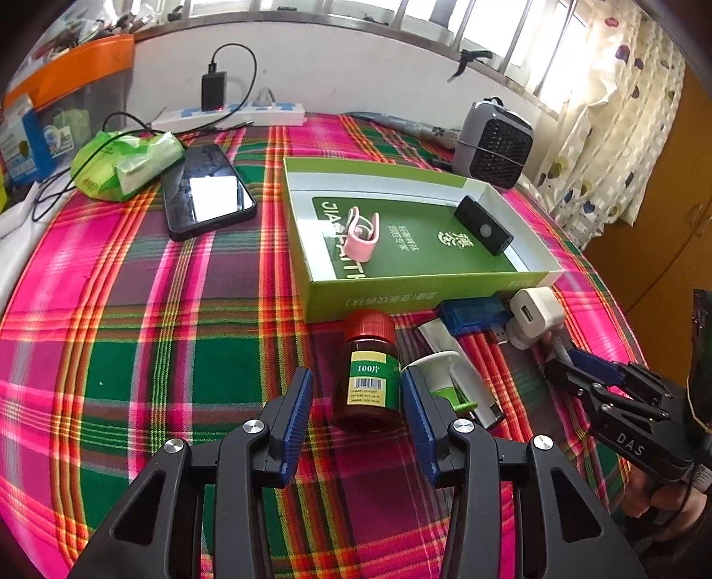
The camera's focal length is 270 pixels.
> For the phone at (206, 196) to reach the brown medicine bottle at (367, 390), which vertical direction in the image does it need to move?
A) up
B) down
B)
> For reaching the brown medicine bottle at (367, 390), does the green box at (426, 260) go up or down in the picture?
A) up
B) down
B)
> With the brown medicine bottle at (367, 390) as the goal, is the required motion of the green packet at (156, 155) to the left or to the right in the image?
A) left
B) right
B)
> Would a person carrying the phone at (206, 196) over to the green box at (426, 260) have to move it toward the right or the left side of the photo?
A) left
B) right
B)
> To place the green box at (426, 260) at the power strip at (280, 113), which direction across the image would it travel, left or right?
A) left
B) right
A)
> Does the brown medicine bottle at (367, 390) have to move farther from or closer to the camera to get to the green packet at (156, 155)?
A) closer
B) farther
B)
